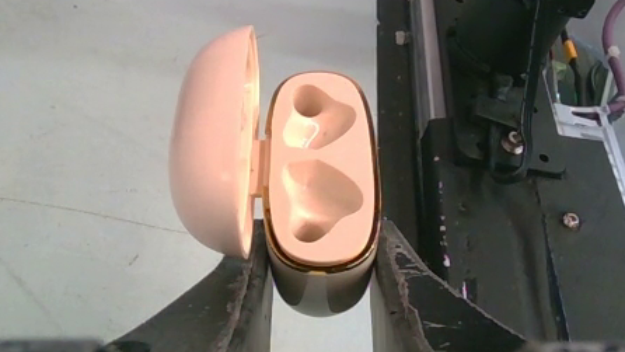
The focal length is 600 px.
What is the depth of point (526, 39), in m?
0.36
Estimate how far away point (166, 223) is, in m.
0.29
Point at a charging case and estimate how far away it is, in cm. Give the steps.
Position in the image: (306, 166)
Endpoints: (175, 117), (378, 223)
Apparent span = √((378 - 175)² + (223 - 117)²) = 229 px
True span ≈ 4.2 cm
Distance from the camera = focal length · true span / apparent span = 600 · 4.2 / 229 = 11.0 cm
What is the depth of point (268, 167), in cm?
11.9
